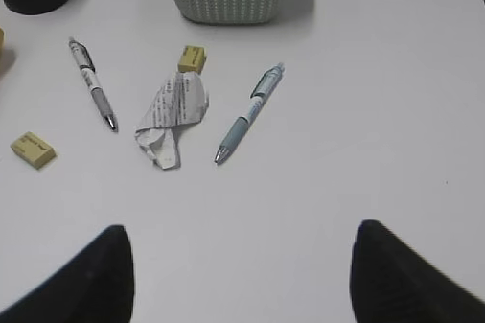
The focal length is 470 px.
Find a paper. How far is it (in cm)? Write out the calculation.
Position in the image: (181, 101)
Edge pixels: (152, 159), (195, 73)
Span in pixels = √((195 - 152)² + (159 - 73)²) = 96 px
Real span ≈ 9.3 cm
Depth = focal length × real span / span in pixels = 470 × 9.3 / 96 = 45.5 cm
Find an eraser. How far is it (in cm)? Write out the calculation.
Position in the image: (30, 147)
Edge pixels: (18, 139), (48, 161)
Span in pixels = √((48 - 18)² + (161 - 139)²) = 37 px
Real span ≈ 3.3 cm
Depth = focal length × real span / span in pixels = 470 × 3.3 / 37 = 41.9 cm
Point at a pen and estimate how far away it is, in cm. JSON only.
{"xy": [272, 77], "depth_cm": 47.7}
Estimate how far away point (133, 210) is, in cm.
38.5
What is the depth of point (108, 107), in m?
0.44
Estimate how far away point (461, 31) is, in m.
0.54
